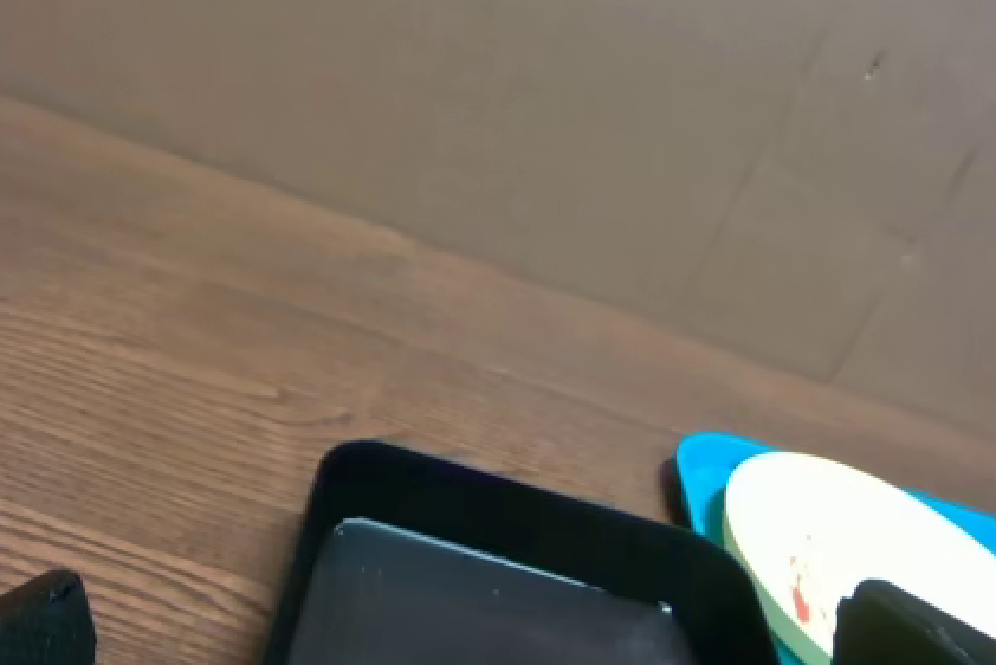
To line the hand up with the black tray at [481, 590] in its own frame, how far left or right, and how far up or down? 1 cm right, 17 cm down
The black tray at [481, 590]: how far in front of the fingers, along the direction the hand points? 18 cm
